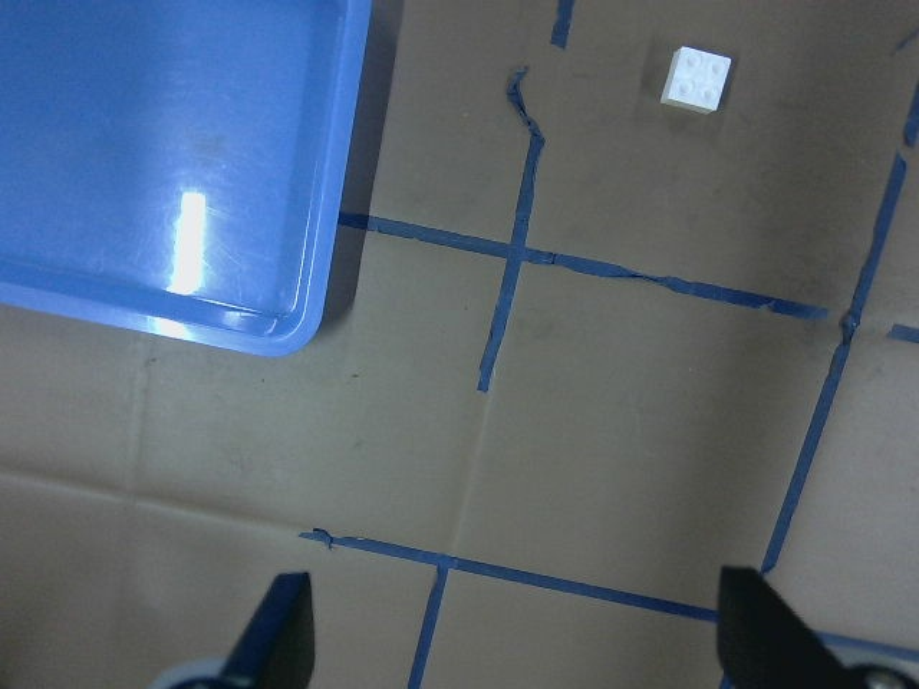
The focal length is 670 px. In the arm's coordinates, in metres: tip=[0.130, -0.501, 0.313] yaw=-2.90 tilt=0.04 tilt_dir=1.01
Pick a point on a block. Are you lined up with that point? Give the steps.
Block: at (697, 78)
Spot straight below the gripper: (494, 362)
Error right in the picture ≈ 0.128 m
Error up in the picture ≈ 0.182 m
Picture right, in the arm's axes = (cos(yaw), sin(yaw)) = (cos(-2.90), sin(-2.90)) = (-0.971, -0.239)
Picture up, in the arm's axes = (-sin(yaw), cos(yaw)) = (0.239, -0.971)
Move = error right × picture right + error up × picture up = 0.128 × (-0.971, -0.239) + 0.182 × (0.239, -0.971) = (-0.081, -0.207) m
New position = tip + move = (0.130, -0.501) + (-0.081, -0.207) = (0.049, -0.708) m
Distance to move = √((-0.081)² + (-0.207)²) = 0.222 m
Lined up (within 0.02 m)? 0.222 ≥ 0.02, so no
